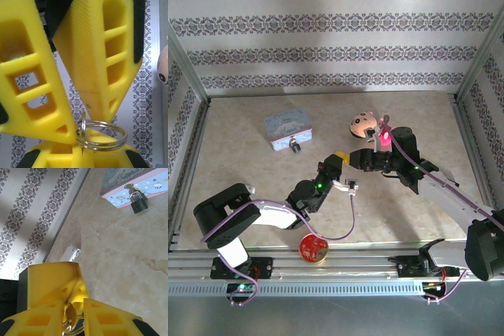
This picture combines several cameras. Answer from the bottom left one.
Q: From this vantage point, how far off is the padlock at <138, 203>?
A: approx. 327 millimetres
